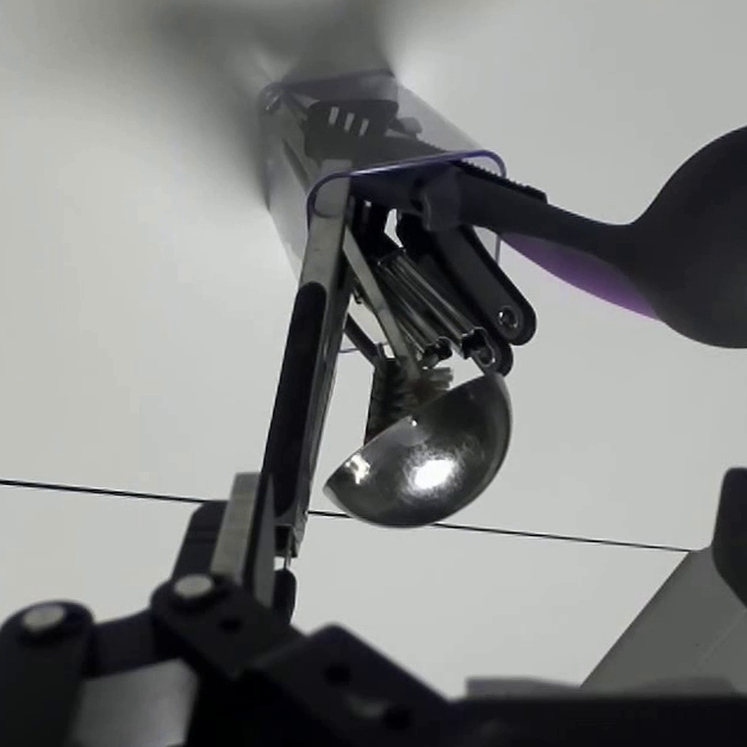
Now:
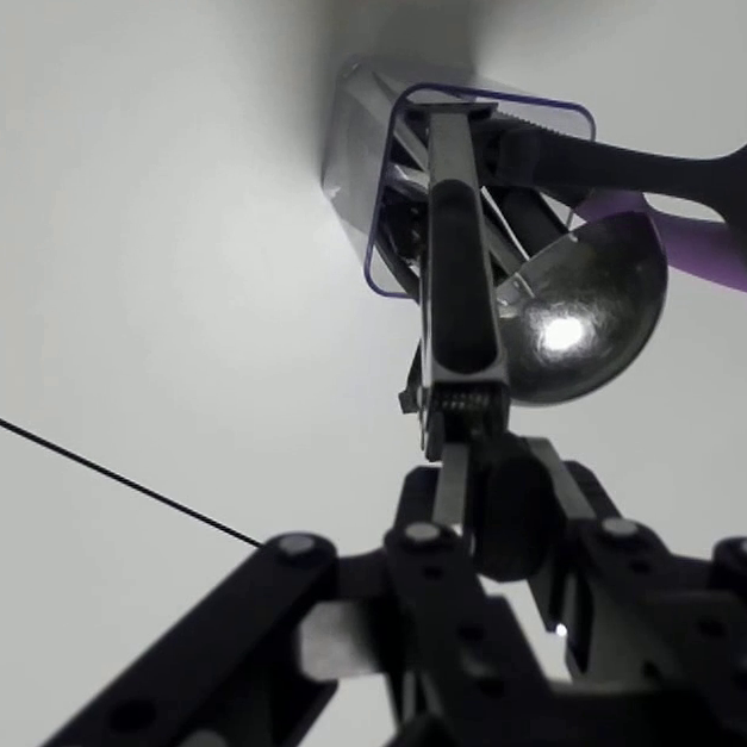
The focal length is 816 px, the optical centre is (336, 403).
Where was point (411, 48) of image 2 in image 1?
[313, 62]
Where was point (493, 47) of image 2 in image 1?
[393, 31]
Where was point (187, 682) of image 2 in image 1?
on the gripper
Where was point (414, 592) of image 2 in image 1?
on the gripper
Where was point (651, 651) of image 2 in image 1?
on the gripper
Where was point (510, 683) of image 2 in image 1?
on the gripper
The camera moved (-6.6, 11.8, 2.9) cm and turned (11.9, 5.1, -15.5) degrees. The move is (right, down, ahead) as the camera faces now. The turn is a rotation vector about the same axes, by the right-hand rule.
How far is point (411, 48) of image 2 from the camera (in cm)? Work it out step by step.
In image 1: (313, 62)
Lens distortion: small
Without the rotation = (313, 62) rotated by (-11.9, -5.1, 15.5) degrees = (309, 242)
Shift in y = 242 - 48 = 194 px
Pixels from centre = 242 - 403 = -161 px
Depth = (focal length * move down - pixels from centre * move ahead) / shift = (816 * 11.8 - (-161) * 2.9) / 194 = (9628.8 - (-466.9)) / 194 = 10095.7 / 194 = 52.0 cm
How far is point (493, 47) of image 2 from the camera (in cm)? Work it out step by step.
In image 1: (393, 31)
Lens distortion: small
Without the rotation = (393, 31) rotated by (-11.9, -5.1, 15.5) degrees = (388, 237)
Shift in y = 237 - 47 = 190 px
Pixels from centre = 237 - 403 = -166 px
Depth = (focal length * move down - pixels from centre * move ahead) / shift = (816 * 11.8 - (-166) * 2.9) / 190 = (9628.8 - (-481.4)) / 190 = 10110.2 / 190 = 53.2 cm
